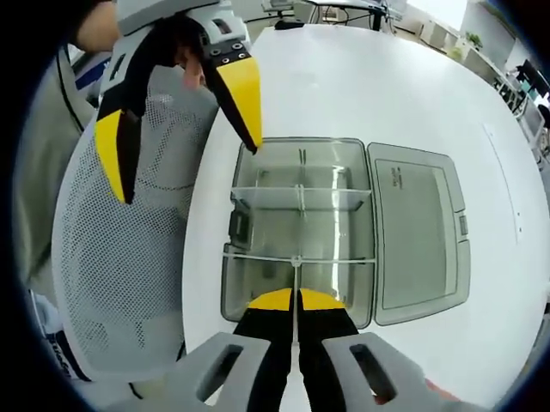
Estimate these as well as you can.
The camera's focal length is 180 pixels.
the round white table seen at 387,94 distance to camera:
22.9cm
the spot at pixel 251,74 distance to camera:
6.5cm
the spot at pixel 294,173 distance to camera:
19.6cm
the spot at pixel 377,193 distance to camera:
15.0cm
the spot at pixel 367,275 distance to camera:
13.1cm
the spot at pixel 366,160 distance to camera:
14.8cm
